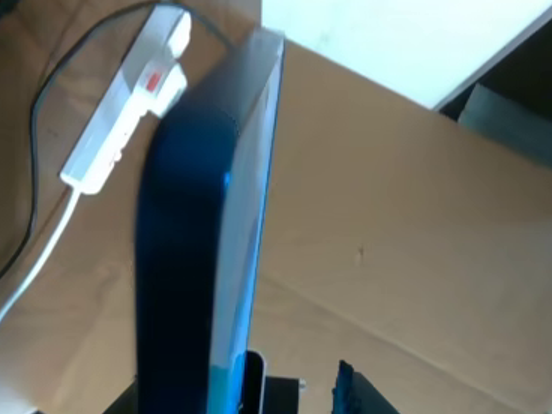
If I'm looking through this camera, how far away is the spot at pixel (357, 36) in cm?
Close to 81.5 cm.
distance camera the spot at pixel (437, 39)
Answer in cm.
Close to 71.6 cm.
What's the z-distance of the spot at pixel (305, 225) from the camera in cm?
About 89.8 cm from the camera.
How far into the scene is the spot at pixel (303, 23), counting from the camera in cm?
About 86.1 cm from the camera.
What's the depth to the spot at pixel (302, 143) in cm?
Depth: 91.5 cm.
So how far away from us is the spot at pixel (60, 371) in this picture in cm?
84.5 cm, roughly.
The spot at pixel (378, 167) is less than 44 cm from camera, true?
No
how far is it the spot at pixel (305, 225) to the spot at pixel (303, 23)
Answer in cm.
My estimate is 35.6 cm.
